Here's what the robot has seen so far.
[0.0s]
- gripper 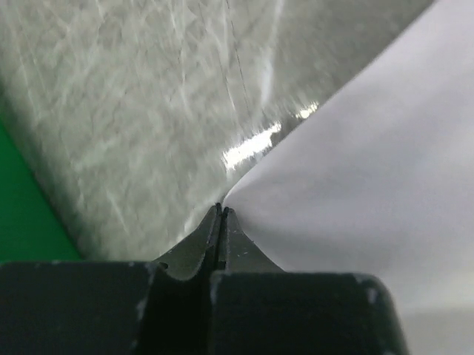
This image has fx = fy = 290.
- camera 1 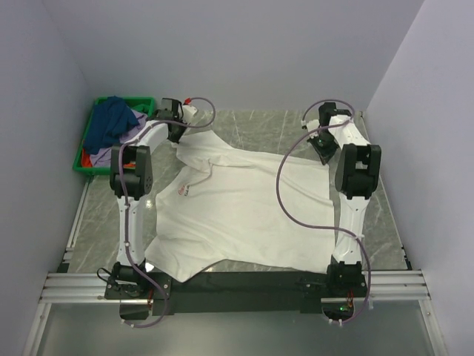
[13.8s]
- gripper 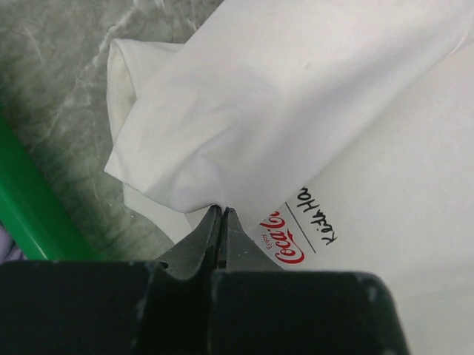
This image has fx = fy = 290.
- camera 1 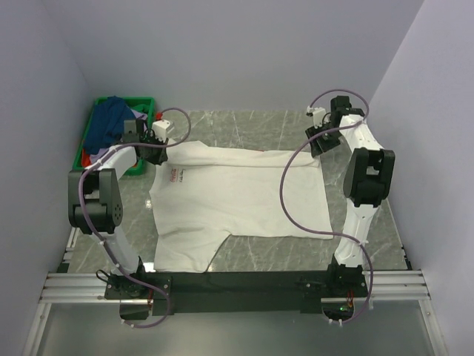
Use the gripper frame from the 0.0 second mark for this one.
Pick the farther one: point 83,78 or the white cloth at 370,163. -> point 83,78
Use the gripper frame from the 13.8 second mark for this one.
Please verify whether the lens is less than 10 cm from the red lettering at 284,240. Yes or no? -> no
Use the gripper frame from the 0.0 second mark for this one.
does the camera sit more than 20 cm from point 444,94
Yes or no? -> no
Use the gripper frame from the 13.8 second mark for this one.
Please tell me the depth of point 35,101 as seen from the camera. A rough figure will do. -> roughly 21 cm
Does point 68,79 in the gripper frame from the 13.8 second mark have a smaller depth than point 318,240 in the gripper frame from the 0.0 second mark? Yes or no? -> no
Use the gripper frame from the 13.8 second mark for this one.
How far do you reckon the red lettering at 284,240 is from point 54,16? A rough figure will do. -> roughly 23 cm
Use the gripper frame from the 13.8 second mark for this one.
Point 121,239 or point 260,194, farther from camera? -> point 121,239
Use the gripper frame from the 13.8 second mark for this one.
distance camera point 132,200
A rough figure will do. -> roughly 21 cm
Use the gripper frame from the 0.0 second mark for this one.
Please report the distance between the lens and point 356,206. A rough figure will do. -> roughly 13 cm
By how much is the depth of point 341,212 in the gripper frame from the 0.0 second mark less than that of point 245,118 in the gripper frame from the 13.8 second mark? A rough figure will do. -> 3 cm
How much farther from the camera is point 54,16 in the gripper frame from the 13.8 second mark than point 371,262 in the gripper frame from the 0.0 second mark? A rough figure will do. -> 7 cm
